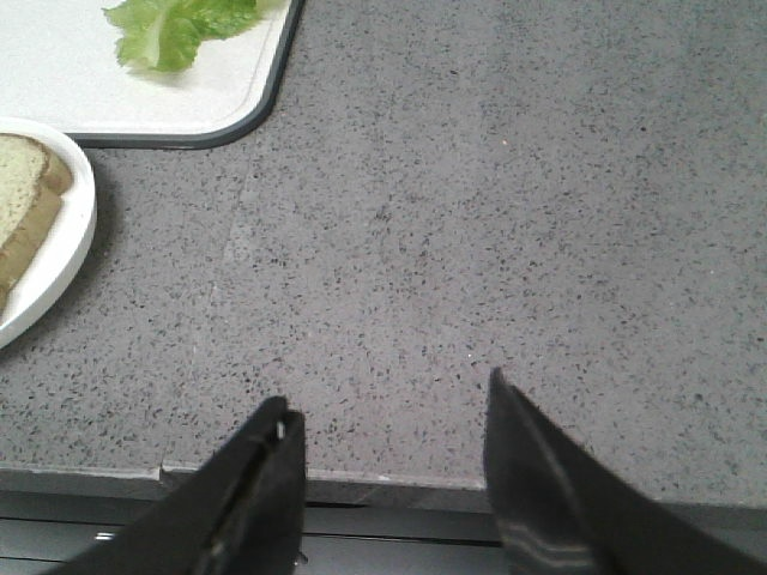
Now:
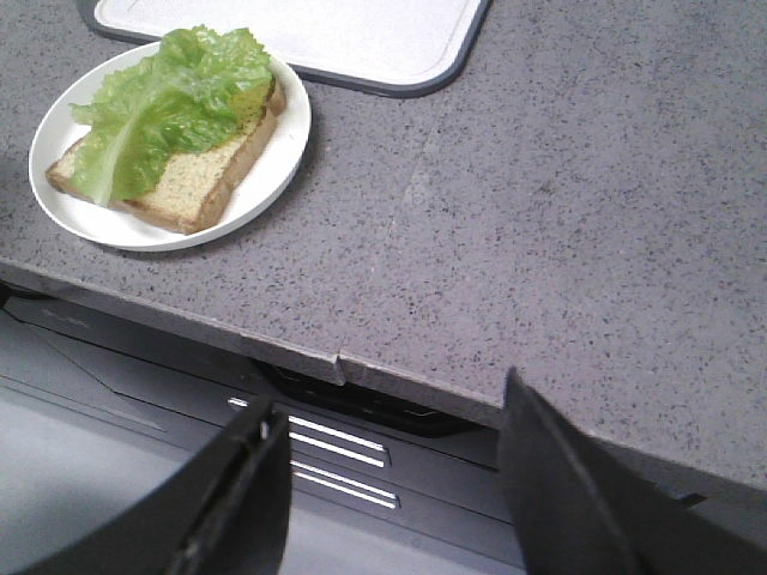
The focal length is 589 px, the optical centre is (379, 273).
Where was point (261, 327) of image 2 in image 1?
[58, 456]
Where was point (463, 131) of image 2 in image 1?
[282, 171]
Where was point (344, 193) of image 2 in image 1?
[151, 266]
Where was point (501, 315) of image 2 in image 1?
[354, 368]
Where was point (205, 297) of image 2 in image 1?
out of view
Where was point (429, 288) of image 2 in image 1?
[266, 355]
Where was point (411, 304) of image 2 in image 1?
[247, 381]
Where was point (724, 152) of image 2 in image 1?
[555, 142]
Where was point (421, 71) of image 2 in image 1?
[225, 115]
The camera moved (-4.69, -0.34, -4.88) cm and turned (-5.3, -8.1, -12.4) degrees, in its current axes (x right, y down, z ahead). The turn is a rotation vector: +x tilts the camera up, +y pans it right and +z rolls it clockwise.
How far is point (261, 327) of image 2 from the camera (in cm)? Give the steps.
Same point in image 1: (58, 456)
Lens distortion: small
Without the rotation = (58, 456) rotated by (5.3, 8.1, 12.4) degrees = (140, 330)
Disparity in x = 140 - 261 = -121 px
Pixels from centre = 140 - 379 = -239 px
Depth = (focal length * move right - pixels from centre * move ahead) / disparity = (589 * (-4.69) - (-239) * (-4.88)) / (-121) = (-2762.41 - 1166.32) / (-121) = -3928.73 / (-121) = 32.5 cm
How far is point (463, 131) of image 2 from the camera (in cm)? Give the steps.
Same point in image 1: (282, 171)
Lens distortion: small
Without the rotation = (282, 171) rotated by (5.3, 8.1, 12.4) degrees = (395, 106)
Disparity in x = 395 - 463 = -68 px
Pixels from centre = 395 - 379 = 16 px
Depth = (focal length * move right - pixels from centre * move ahead) / disparity = (589 * (-4.69) - 16 * (-4.88)) / (-68) = (-2762.41 - (-78.08)) / (-68) = -2684.33 / (-68) = 39.5 cm
